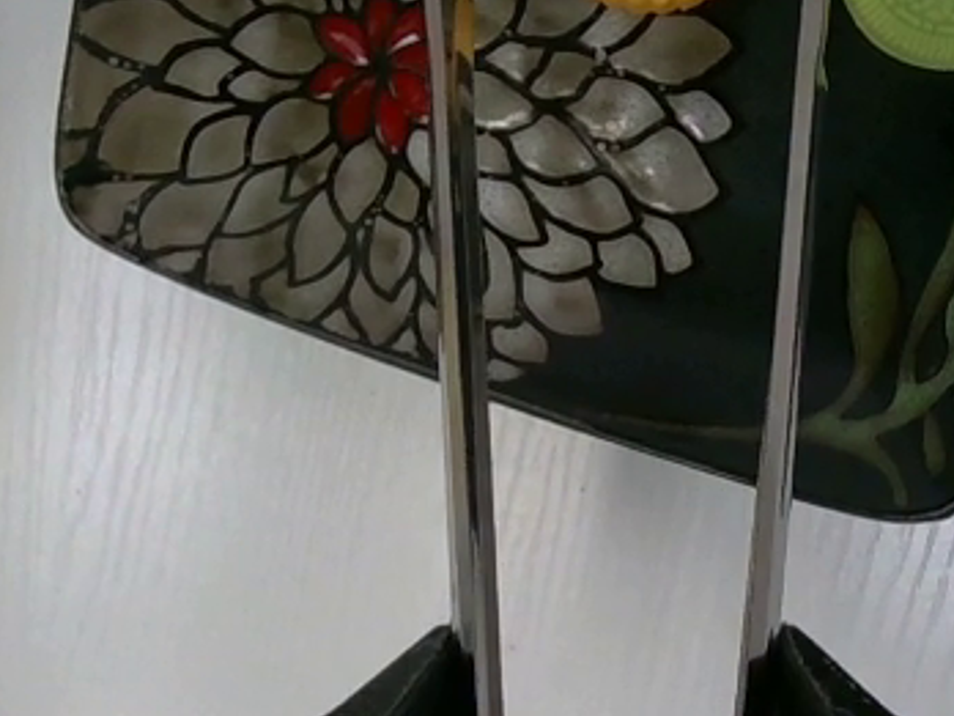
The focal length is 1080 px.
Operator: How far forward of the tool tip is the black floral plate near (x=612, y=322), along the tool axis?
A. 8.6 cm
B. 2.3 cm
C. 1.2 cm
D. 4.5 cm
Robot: A. 8.6 cm
